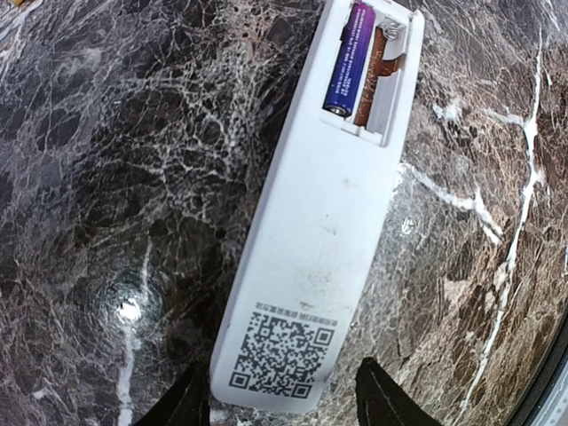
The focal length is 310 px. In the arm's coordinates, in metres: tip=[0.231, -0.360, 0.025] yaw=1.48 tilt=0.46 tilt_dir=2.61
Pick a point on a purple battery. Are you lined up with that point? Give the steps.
Purple battery: at (358, 33)
Going straight down, the gripper lands at: (283, 375)
Gap right in the image ≈ 0.025 m
Gap up in the image ≈ 0.112 m
Image right, in the arm's axes = (cos(yaw), sin(yaw)) = (cos(1.48), sin(1.48)) = (0.091, 0.996)
Image up, in the arm's axes = (-sin(yaw), cos(yaw)) = (-0.996, 0.091)
Move = gap right · image right + gap up · image up = 0.025 · (0.091, 0.996) + 0.112 · (-0.996, 0.091) = (-0.109, 0.035) m
Target = tip + move = (0.231, -0.360) + (-0.109, 0.035) = (0.122, -0.325) m
Length of the move = √((-0.109)² + 0.035²) = 0.114 m
Lined up (within 0.02 m)? 0.114 ≥ 0.02, so no
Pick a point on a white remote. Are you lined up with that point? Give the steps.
White remote: at (314, 232)
Going straight down, the gripper lands at: (283, 375)
Gap right in the image ≈ 0.007 m
Gap up in the image ≈ 0.049 m
Image right, in the arm's axes = (cos(yaw), sin(yaw)) = (cos(1.48), sin(1.48)) = (0.091, 0.996)
Image up, in the arm's axes = (-sin(yaw), cos(yaw)) = (-0.996, 0.091)
Move = gap right · image right + gap up · image up = 0.007 · (0.091, 0.996) + 0.049 · (-0.996, 0.091) = (-0.048, 0.011) m
Target = tip + move = (0.231, -0.360) + (-0.048, 0.011) = (0.183, -0.349) m
Length of the move = √((-0.048)² + 0.011²) = 0.049 m
Lined up (within 0.02 m)? 0.049 ≥ 0.02, so no
